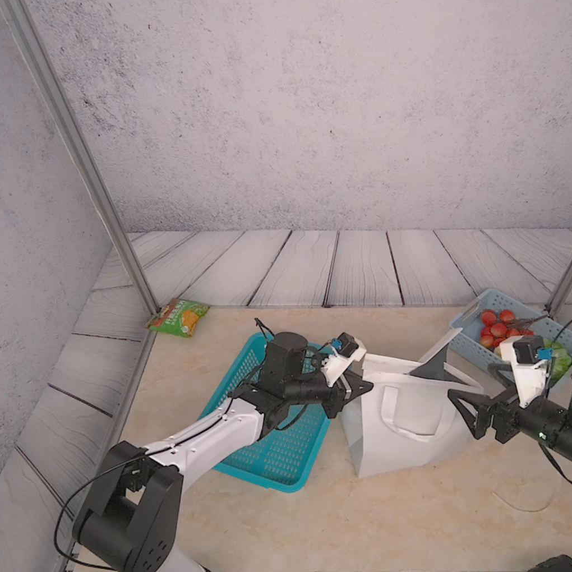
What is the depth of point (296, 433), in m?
0.983
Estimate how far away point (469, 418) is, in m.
0.613
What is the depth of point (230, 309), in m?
1.251
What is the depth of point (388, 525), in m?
0.848
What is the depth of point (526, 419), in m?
0.567
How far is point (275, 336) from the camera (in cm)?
69.3
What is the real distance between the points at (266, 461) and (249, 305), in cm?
51.0
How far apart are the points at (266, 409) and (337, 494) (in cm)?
36.0
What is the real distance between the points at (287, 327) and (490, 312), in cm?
57.2
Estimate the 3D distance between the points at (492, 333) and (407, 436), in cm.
45.7
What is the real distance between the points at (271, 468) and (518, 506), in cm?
52.1
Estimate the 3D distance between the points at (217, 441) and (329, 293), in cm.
76.0
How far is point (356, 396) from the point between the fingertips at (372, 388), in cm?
3.8
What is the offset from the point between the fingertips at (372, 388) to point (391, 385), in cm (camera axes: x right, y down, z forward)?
3.8, -0.4, 0.9
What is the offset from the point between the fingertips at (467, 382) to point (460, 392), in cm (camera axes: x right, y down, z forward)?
-2.7, 1.0, -4.9
